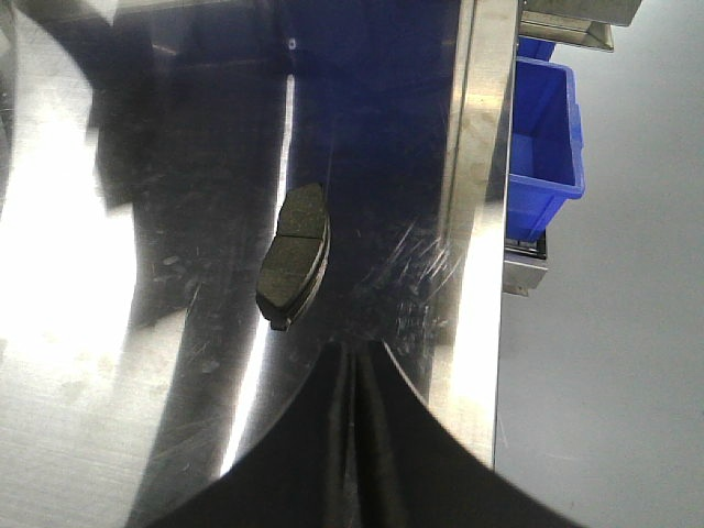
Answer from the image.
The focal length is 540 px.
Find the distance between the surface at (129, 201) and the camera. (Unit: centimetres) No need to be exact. About 40 cm.
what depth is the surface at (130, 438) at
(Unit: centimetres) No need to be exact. Close to 29 cm.
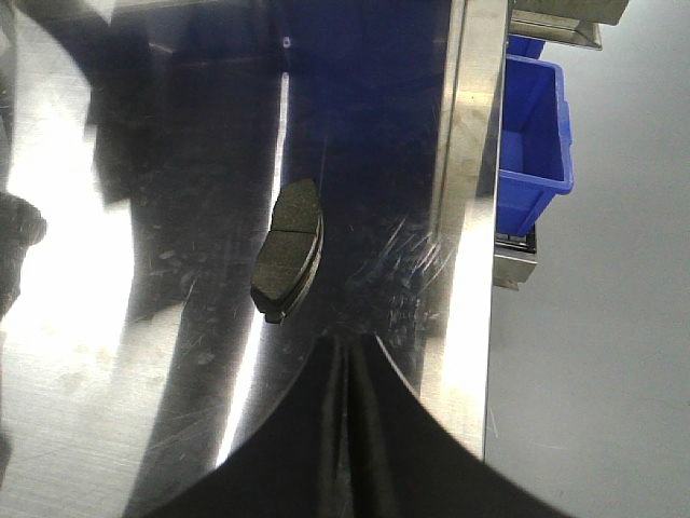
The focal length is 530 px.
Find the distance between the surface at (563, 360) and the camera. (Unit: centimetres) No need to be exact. About 113 cm.
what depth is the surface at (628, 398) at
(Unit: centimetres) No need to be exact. Close to 108 cm.
